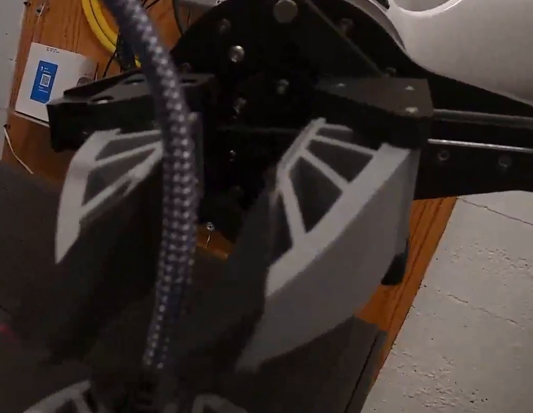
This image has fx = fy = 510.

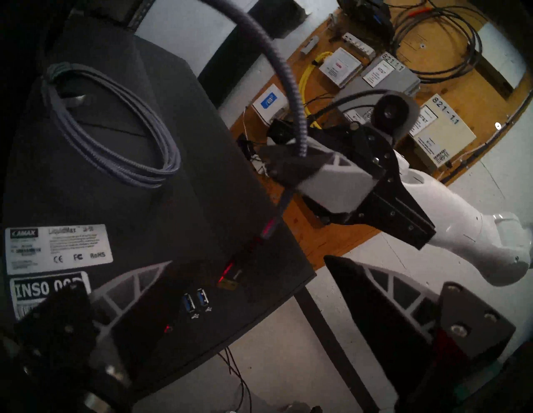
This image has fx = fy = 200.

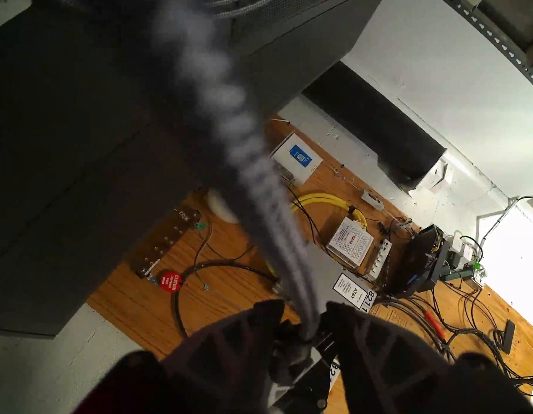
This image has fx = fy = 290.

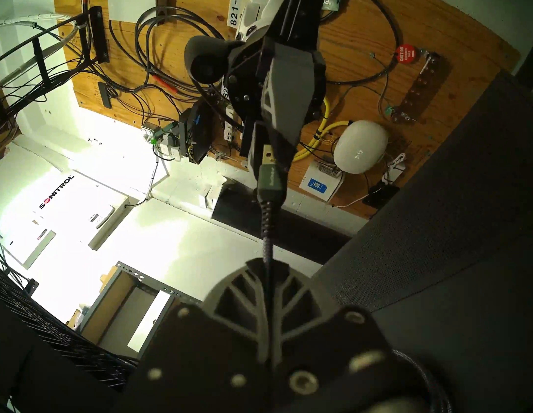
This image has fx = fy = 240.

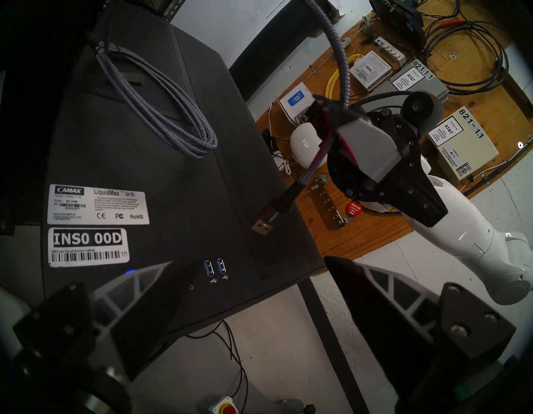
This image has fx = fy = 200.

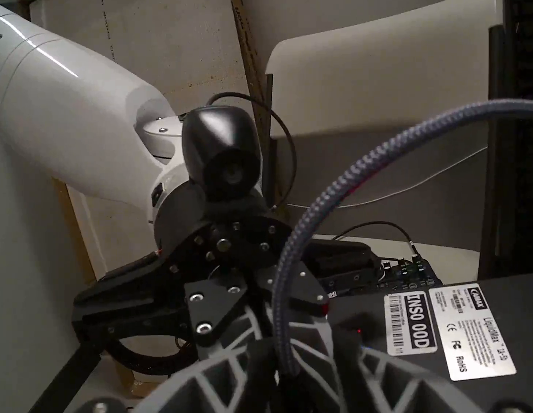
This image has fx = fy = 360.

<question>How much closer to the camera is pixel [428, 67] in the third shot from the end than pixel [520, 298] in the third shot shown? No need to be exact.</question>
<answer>68 centimeters</answer>
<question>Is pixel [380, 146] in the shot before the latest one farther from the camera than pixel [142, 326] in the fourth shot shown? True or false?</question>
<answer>false</answer>
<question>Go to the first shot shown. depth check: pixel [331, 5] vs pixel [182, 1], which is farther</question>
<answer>pixel [182, 1]</answer>
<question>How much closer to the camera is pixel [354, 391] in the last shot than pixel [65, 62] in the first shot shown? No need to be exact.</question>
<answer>116 centimeters</answer>
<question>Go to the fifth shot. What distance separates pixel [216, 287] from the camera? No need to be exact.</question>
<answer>17 centimeters</answer>
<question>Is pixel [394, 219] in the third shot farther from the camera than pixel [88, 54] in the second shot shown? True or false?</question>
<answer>true</answer>
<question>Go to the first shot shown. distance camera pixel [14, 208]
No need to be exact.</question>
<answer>27 centimeters</answer>
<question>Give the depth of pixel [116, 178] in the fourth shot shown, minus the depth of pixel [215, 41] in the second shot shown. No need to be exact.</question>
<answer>53 centimeters</answer>
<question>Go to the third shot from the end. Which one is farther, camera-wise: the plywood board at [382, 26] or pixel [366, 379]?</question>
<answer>the plywood board at [382, 26]</answer>
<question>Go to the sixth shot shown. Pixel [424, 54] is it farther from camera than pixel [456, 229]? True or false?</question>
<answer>false</answer>
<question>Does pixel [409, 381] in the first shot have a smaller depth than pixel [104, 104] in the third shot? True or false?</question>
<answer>false</answer>
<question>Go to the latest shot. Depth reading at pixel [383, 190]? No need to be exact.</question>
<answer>104 centimeters</answer>
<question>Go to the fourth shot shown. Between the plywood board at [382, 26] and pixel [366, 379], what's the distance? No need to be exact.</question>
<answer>108 centimeters</answer>
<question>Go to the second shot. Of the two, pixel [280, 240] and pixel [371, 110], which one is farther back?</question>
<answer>pixel [371, 110]</answer>
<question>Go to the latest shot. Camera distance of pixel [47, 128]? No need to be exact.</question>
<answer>25 centimeters</answer>
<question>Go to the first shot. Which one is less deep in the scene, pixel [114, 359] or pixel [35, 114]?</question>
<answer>pixel [114, 359]</answer>
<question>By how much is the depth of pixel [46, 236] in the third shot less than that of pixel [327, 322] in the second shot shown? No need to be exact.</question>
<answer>100 centimeters</answer>
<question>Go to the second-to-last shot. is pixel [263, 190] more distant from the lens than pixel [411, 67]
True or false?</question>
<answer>false</answer>
